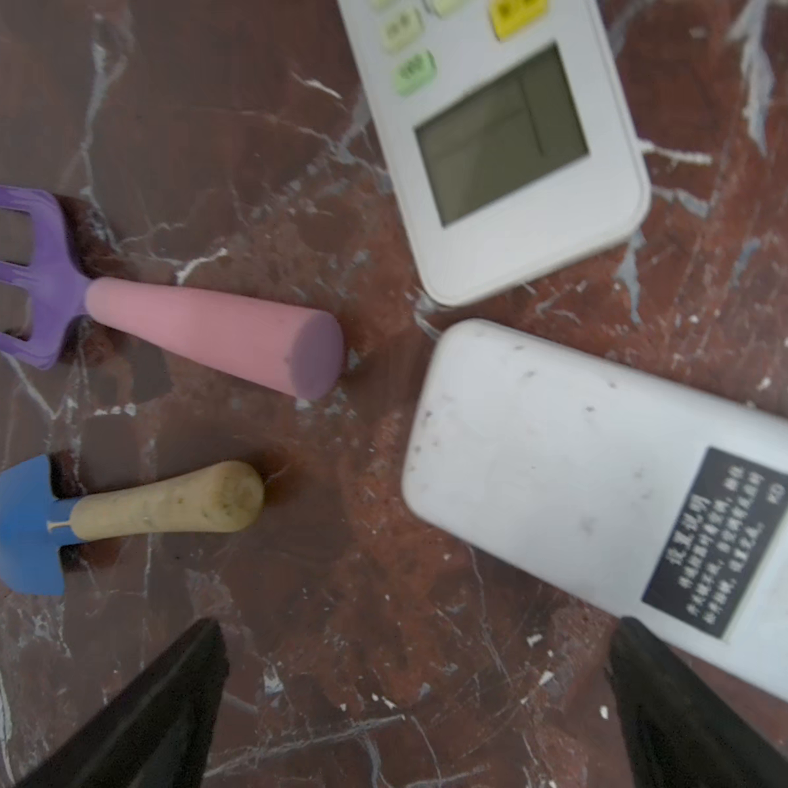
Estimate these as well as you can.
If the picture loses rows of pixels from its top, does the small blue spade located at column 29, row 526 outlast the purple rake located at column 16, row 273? yes
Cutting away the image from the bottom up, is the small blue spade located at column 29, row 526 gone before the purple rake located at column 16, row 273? yes
